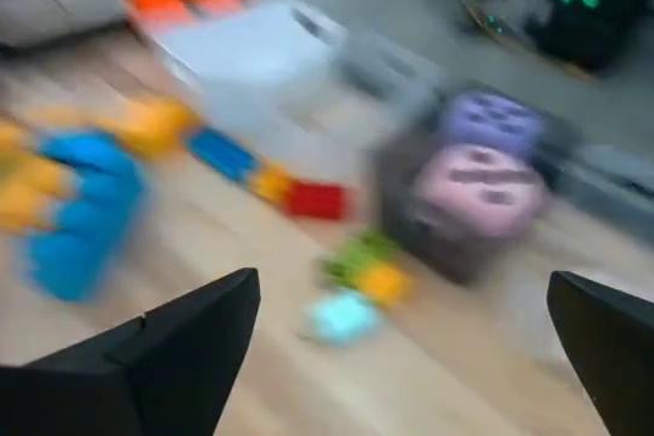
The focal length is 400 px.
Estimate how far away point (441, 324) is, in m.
0.326
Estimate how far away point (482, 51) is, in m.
2.542
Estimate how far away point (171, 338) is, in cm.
6.8
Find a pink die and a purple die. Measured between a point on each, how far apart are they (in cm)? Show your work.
Pink die: pixel (475, 183), depth: about 31.3 cm
Purple die: pixel (488, 120), depth: about 37.6 cm
Gap across the image: about 7.2 cm
Depth gap = 37.6 - 31.3 = 6.3 cm
Straight-line distance = sqrt(gap across the image^2 + depth gap^2) = sqrt(7.2^2 + 6.3^2) = 9.6 cm
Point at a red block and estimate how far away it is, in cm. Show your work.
Position in the image: (315, 198)
Edge pixels: (288, 197), (347, 203)
Size in pixels = sqrt((347 - 288)^2 + (203 - 197)^2) = 59 px
Actual size: about 5.7 cm
Depth = focal length * actual size / size in pixels = 400 * 5.7 / 59 = 38.6 cm
